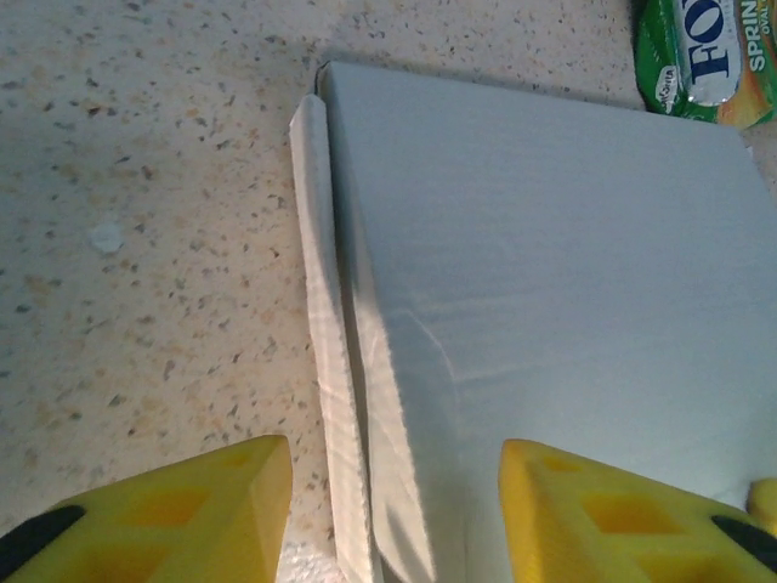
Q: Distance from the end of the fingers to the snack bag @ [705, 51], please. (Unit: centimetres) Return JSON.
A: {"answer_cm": 26.7}
